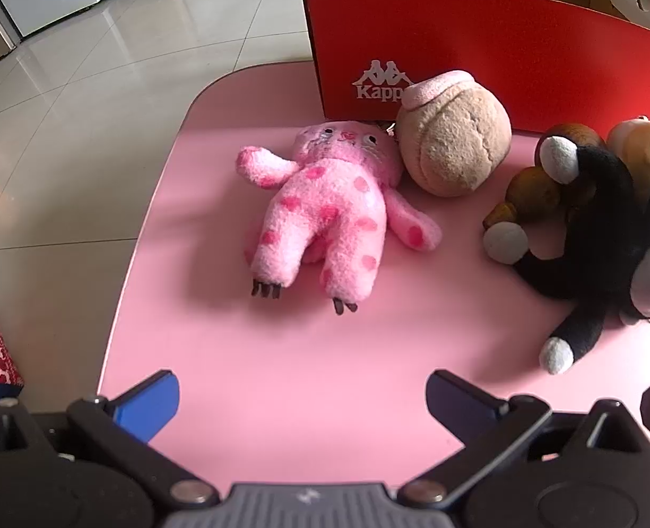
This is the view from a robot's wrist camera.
- What's the z-distance of the point at 487,128 from the camera? Roughly is fine. Don't use digits.
- Twenty-one centimetres
- Is the round tan plush near 456,145 in excess of 40 centimetres from the lens?
- No
- I need the actual distance from the open red cardboard box near 512,49 to the point at 270,164, not the on-screen one. Roughly is fine. Don't use digits.
- Nineteen centimetres
- What distance separates the black monkey plush near 602,230 from the camera? Roughly is fine. Don't use digits.
- Eighteen centimetres
- How far off is the black monkey plush near 602,230 from the pink table near 300,368? Roughly is fine. Don't use digits.
- Nineteen centimetres
